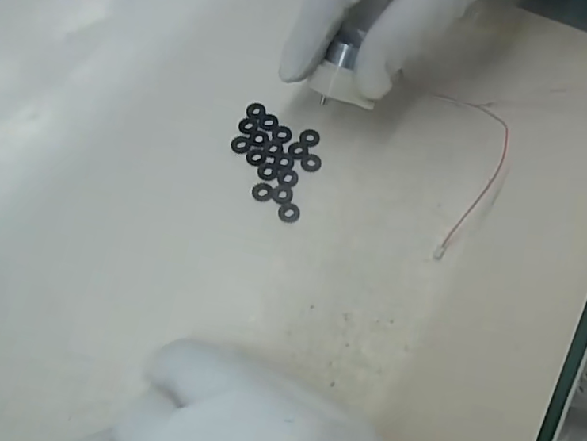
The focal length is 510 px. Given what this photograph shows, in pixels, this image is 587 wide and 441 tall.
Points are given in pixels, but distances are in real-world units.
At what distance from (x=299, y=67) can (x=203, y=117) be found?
67 millimetres

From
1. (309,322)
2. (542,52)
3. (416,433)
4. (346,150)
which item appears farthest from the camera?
(542,52)

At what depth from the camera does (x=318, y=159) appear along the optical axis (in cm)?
26.8

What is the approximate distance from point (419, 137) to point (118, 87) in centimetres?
17.4

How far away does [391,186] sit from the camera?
0.260m

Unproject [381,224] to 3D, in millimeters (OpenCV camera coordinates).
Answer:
(43, 2, 250)

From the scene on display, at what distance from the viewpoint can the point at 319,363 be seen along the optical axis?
0.223 meters

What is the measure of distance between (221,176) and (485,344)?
15.0 cm

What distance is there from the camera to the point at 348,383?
218mm

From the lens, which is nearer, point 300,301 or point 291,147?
point 300,301

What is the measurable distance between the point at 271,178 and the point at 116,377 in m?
0.119

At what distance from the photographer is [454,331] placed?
22.7cm

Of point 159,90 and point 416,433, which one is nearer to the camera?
point 416,433

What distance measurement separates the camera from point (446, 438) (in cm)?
20.3

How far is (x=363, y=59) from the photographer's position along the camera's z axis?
9.40 inches

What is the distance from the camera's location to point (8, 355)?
0.225 meters

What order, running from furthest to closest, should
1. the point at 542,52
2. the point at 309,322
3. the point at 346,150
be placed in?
the point at 542,52 > the point at 346,150 > the point at 309,322

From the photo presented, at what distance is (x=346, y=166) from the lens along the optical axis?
26.5cm

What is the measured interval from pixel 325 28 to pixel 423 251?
11.3cm

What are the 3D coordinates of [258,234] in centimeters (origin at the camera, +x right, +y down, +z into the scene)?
(-1.7, 0.7, 25.0)

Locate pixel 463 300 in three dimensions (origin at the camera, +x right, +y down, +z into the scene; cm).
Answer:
(7.7, 3.6, 23.3)

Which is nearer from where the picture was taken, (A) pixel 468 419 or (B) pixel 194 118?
(A) pixel 468 419

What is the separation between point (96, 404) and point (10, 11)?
252 millimetres
